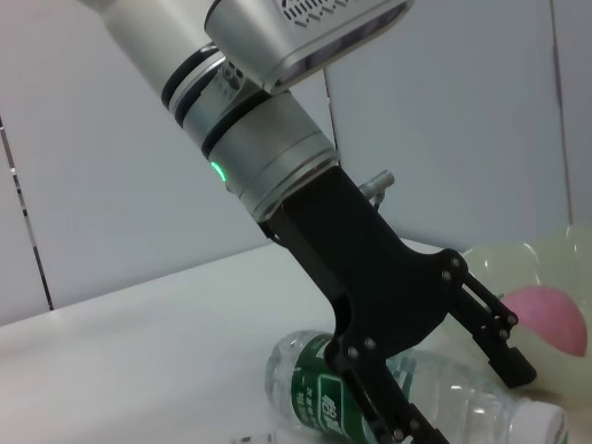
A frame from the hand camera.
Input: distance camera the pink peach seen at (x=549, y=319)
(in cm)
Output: ~43.2 centimeters.
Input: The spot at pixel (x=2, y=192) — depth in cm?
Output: ~76.7 centimeters.
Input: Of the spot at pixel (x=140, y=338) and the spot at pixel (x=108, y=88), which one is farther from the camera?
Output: The spot at pixel (x=108, y=88).
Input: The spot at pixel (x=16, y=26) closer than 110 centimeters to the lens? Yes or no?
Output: Yes.
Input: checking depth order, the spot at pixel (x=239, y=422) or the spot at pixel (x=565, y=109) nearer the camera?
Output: The spot at pixel (x=239, y=422).
